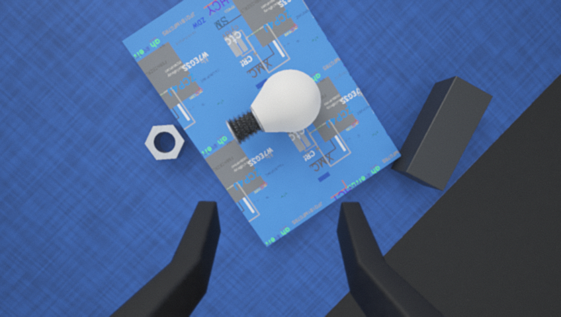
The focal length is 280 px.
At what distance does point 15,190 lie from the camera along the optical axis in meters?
0.282

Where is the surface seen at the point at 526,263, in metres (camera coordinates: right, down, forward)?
(1.041, 0.446, 1.194)

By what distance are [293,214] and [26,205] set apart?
26.7 centimetres

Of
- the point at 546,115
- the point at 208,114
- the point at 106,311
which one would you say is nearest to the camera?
the point at 208,114

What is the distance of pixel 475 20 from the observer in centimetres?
29.8

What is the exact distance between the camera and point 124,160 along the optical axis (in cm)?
28.6

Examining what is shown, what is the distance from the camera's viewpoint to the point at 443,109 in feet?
0.875

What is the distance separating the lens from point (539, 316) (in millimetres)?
1212

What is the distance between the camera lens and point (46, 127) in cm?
28.0

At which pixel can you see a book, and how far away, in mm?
(225,79), 272 mm

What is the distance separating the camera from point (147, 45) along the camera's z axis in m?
0.266

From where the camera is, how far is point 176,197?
29.1 centimetres

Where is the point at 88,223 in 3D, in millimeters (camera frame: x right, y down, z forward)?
(-195, 66, 288)

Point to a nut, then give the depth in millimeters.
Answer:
[156, 144], 276 millimeters

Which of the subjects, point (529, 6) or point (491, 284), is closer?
point (529, 6)

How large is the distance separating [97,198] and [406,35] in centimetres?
35.9

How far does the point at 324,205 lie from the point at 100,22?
0.285 meters

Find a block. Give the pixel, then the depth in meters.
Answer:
(442,132), 0.268 meters

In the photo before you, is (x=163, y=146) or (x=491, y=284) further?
(x=491, y=284)

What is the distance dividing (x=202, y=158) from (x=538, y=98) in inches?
56.79

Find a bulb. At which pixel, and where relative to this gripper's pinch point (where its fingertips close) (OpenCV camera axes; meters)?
(279,106), offset (0.000, -0.067, 0.104)
